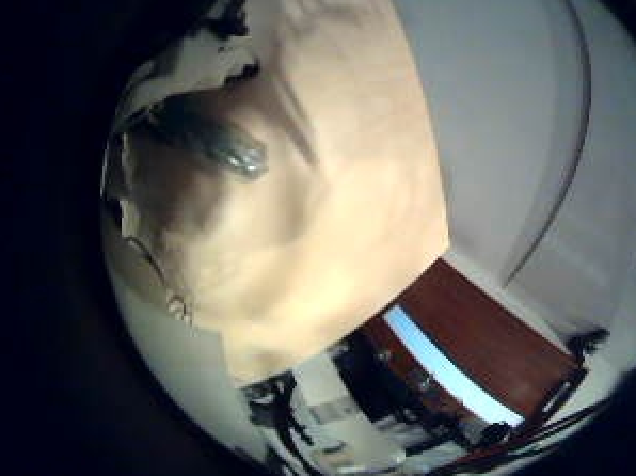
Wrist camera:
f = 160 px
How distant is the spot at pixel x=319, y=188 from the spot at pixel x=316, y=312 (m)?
0.135 meters
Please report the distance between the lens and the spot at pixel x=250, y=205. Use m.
0.098 meters
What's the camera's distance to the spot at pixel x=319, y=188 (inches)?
3.9 inches
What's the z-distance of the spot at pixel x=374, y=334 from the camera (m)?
1.370 meters
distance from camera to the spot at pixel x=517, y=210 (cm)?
29.0 centimeters
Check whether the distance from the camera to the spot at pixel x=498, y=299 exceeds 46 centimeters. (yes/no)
Yes
